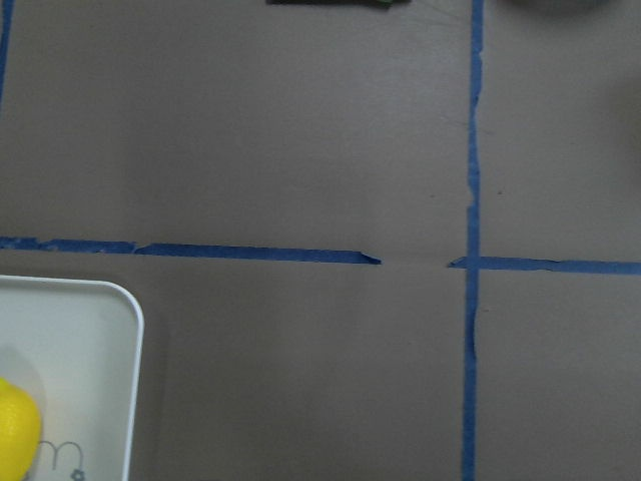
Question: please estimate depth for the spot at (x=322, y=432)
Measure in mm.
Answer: 358 mm.

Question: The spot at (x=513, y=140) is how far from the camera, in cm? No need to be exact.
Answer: 38 cm.

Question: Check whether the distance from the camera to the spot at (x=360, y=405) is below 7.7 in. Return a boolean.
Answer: False

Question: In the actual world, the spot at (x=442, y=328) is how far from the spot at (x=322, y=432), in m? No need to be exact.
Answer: 0.12 m.

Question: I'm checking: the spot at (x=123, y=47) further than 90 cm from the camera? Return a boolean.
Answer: False

